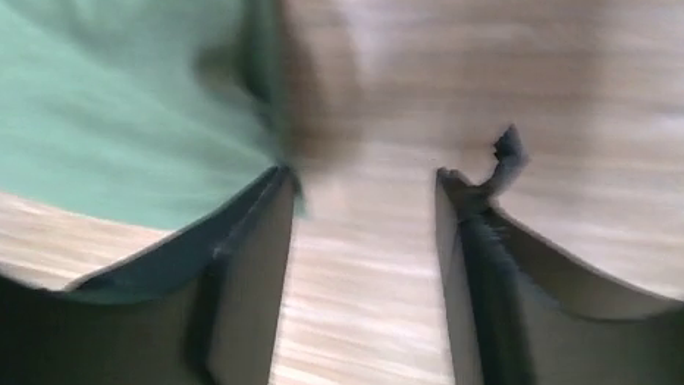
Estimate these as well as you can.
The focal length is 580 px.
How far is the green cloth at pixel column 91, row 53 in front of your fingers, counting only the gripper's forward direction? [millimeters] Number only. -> 53
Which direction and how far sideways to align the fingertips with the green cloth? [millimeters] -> 90 to the left
